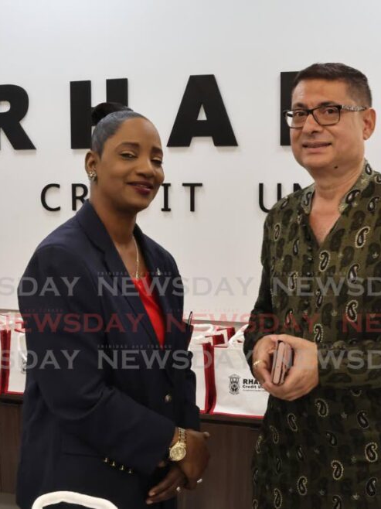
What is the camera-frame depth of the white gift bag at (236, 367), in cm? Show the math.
Edge pixels: (244, 325), (240, 416)
Actual size across the view ≈ 38.4 cm
Size in pixels = √((244 − 240)² + (416 − 325)²) = 91 px
Focal length ≈ 590 px
Depth = focal length × actual size / size in pixels = 590 × 38.4 / 91 = 249.0 cm
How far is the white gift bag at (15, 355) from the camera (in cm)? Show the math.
Edge pixels: (19, 324), (14, 394)
Actual size across the view ≈ 33.1 cm
Size in pixels = √((19 − 14)² + (394 − 324)²) = 70 px
Depth = focal length × actual size / size in pixels = 590 × 33.1 / 70 = 279.0 cm
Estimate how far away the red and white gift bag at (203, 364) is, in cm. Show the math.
Edge pixels: (206, 329), (201, 414)
Actual size across the view ≈ 36.1 cm
Size in pixels = √((206 − 201)² + (414 − 329)²) = 85 px
Depth = focal length × actual size / size in pixels = 590 × 36.1 / 85 = 250.6 cm
